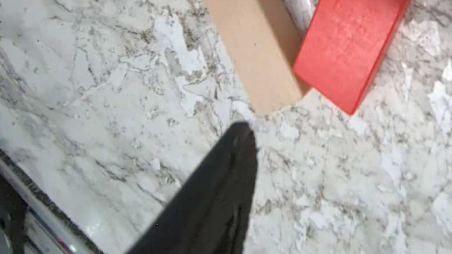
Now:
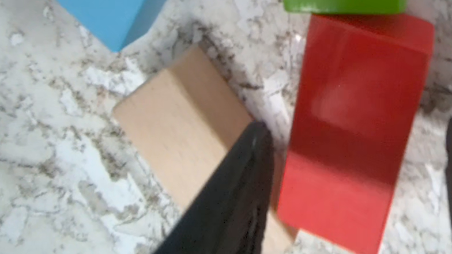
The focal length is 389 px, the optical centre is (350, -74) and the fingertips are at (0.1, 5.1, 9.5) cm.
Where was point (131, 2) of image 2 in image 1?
out of view
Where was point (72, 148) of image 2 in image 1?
[165, 22]
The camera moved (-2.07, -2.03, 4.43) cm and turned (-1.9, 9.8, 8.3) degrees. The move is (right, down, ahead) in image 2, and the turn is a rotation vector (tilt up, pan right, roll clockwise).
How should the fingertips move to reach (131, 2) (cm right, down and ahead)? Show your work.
Same point in image 1: out of view, so can't triangulate
Depth ≈ 10.5 cm
Right of the camera ≈ -6.0 cm
Down from the camera ≈ 1.9 cm
Offset = (right, down, depth) - fingertips = (-6.0, 1.9, 10.5) - (0.1, 5.1, 9.5) = (-6.1, -3.2, 1.0) cm
Between the fingers? no
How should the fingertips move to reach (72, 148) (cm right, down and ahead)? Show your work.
Same point in image 1: (165, 22)
Lens distortion: small
With the camera's turn undone = (165, 22) rotated by (1.9, -9.8, -8.3) degrees = (95, 50)
Parallax in y = 50 - 148 = -98 px
Pixels from centre = 50 - (-74) = 124 px
Depth = (focal length · move down - pixels from centre · move ahead) / parallax = (389 · (-2.03) - 124 · 4.43) / (-98) = (-789.67 - 549.32) / (-98) = -1338.99 / (-98) = 13.7 cm
Right of the camera ≈ -9.9 cm
Down from the camera ≈ 7.3 cm
Offset = (right, down, depth) - fingertips = (-9.9, 7.3, 13.7) - (0.1, 5.1, 9.5) = (-10.0, 2.2, 4.2) cm
Between the fingers? no
